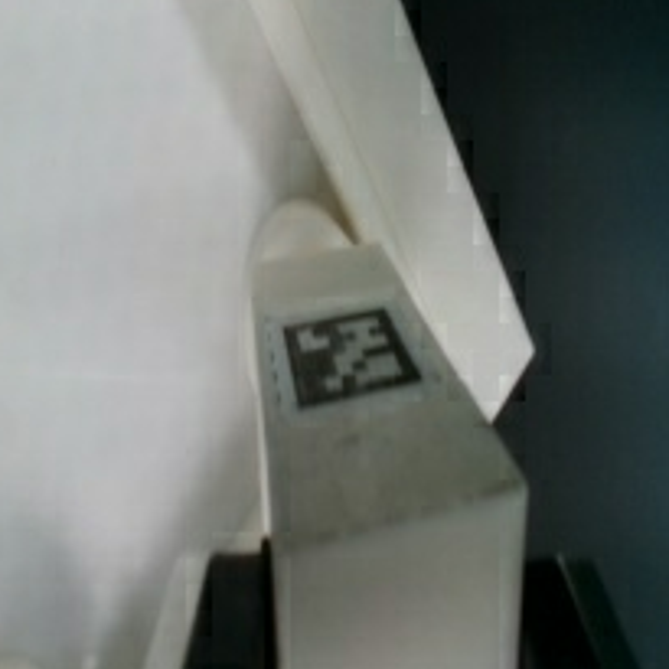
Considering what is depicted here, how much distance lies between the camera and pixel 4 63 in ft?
0.440

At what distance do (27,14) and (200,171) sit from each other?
47 mm

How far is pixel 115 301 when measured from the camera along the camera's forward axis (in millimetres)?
148

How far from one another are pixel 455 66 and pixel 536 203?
3.9 centimetres

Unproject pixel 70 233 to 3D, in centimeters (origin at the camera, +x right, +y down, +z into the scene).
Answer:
(-7.2, -1.6, 14.3)

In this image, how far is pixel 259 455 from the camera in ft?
0.530

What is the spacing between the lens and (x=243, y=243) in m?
0.152

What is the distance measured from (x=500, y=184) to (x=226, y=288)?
3.50 inches

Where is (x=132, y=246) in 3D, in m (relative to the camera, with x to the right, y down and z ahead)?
(-0.057, -0.014, 0.146)

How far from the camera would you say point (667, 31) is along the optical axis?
16.9 cm

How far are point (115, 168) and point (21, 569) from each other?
2.83 inches

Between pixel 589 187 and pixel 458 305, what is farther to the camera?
pixel 589 187

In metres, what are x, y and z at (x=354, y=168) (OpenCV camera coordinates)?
(0.005, -0.023, 0.128)

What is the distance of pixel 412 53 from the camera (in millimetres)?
126

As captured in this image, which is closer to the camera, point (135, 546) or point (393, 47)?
point (393, 47)

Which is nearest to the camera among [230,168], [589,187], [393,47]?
[393,47]

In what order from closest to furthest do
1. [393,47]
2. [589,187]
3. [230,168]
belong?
[393,47], [230,168], [589,187]

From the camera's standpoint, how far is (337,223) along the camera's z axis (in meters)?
0.152

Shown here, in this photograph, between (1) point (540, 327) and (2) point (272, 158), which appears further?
(1) point (540, 327)

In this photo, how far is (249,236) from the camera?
152 millimetres

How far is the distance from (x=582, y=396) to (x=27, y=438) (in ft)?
0.582

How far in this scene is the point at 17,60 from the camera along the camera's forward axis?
0.135 m

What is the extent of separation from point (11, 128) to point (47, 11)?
0.065ft
